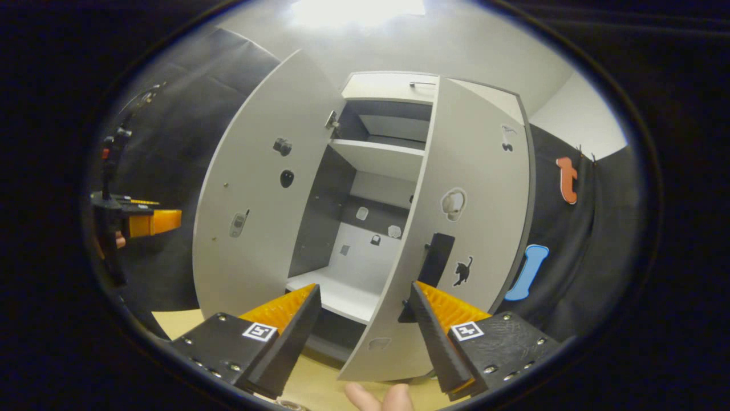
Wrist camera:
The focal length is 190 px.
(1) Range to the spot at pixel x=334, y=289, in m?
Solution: 0.495 m
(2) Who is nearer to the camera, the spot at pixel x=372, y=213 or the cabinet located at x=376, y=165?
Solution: the cabinet located at x=376, y=165
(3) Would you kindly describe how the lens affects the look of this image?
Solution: The view has a strong fisheye distortion, with a dark border surrounding a rounded picture.
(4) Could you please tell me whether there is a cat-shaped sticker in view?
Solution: Yes, a black cat-shaped sticker can be seen.
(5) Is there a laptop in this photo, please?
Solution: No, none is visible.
